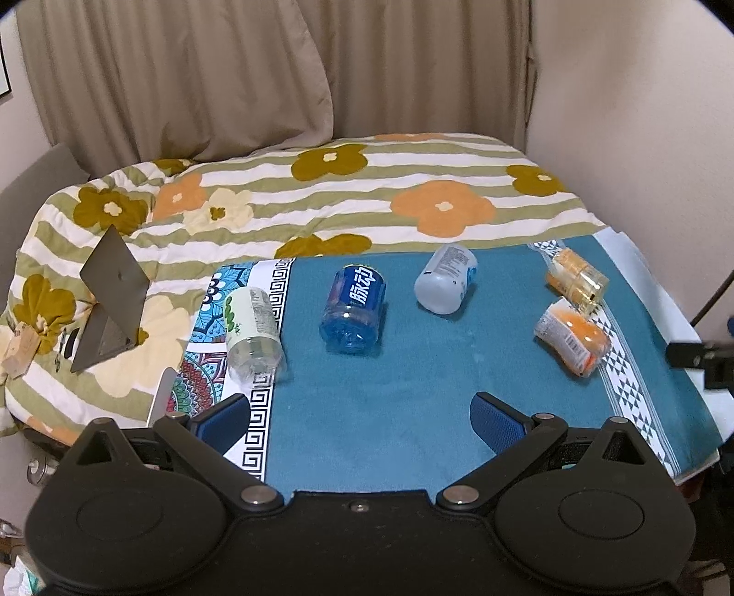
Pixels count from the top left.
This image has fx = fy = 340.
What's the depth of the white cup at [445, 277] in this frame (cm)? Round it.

I'd say 38 centimetres.

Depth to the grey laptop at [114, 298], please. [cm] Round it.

The camera is 65 centimetres from the grey laptop at [114, 298].

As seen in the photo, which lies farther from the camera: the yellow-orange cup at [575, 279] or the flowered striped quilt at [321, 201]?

Looks like the flowered striped quilt.

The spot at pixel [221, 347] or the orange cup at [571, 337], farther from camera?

Probably the spot at pixel [221, 347].

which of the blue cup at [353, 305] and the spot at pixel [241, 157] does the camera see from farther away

It would be the spot at pixel [241, 157].

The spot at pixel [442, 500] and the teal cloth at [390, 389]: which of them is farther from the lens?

The teal cloth at [390, 389], it's more distant.

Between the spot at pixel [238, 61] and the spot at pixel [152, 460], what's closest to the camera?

The spot at pixel [152, 460] is closer.

